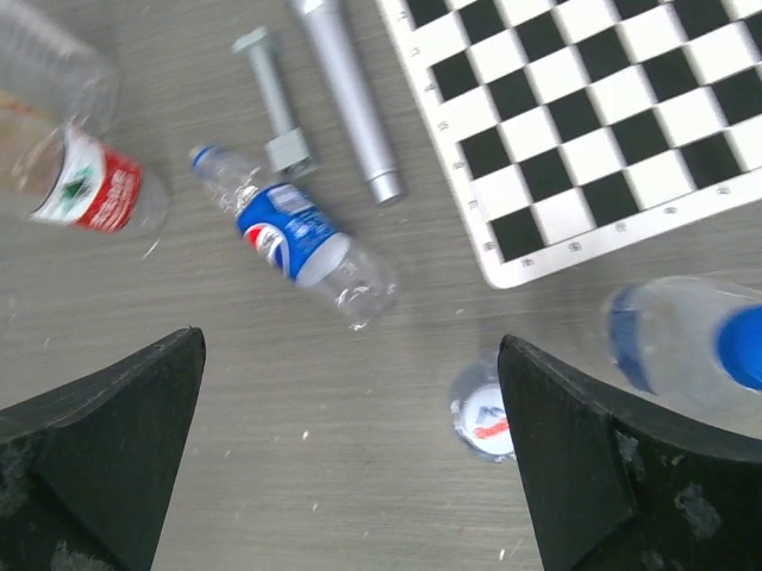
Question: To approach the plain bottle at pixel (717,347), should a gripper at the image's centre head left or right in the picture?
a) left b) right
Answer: b) right

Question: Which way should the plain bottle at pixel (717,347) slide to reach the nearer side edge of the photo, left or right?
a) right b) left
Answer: a) right

